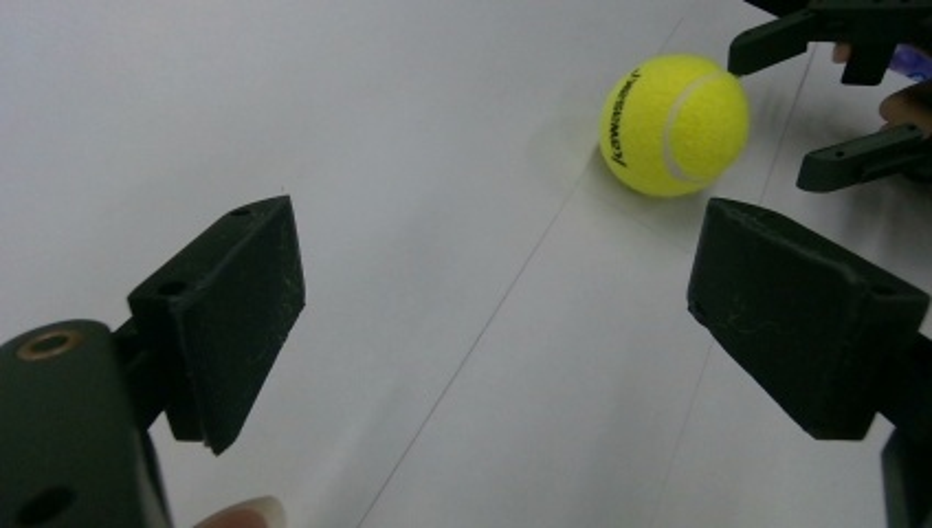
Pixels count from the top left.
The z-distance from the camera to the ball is 20.5cm.
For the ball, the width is 6.4cm.
